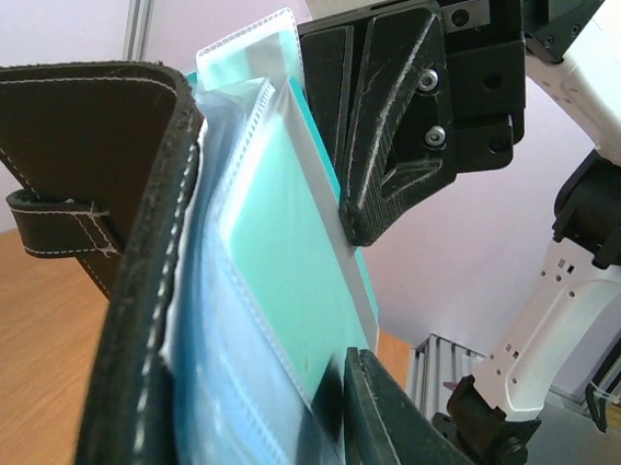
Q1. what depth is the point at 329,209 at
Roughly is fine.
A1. 106 mm

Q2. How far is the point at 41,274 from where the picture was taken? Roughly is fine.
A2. 641 mm

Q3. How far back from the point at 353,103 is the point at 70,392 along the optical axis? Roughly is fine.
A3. 356 mm

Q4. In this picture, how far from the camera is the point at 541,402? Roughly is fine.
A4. 456 mm

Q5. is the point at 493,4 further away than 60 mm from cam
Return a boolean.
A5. true

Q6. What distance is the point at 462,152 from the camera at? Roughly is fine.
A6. 169 mm

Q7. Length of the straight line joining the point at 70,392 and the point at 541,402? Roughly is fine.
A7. 518 mm

